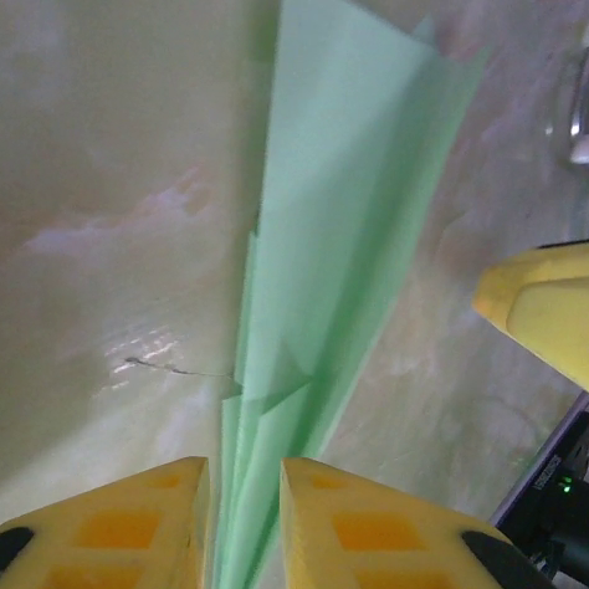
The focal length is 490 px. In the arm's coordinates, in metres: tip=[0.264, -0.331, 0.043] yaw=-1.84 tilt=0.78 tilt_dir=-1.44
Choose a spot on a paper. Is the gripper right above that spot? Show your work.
Paper: pixel (369, 106)
Going straight down, the gripper lands at: (162, 400)
Error right in the image ≈ 0.072 m
Error up in the image ≈ 0.073 m
Image right, in the arm's axes = (cos(yaw), sin(yaw)) = (cos(-1.84), sin(-1.84)) = (-0.266, -0.964)
Image up, in the arm's axes = (-sin(yaw), cos(yaw)) = (0.964, -0.266)
Move = error right · image right + error up · image up = 0.072 · (-0.266, -0.964) + 0.073 · (0.964, -0.266) = (0.051, -0.089) m
Goal = tip + move = (0.264, -0.331) + (0.051, -0.089) = (0.315, -0.420) m
Length of the move = √(0.051² + (-0.089)²) = 0.103 m
Lined up (within 0.02 m)? 0.103 ≥ 0.02, so no
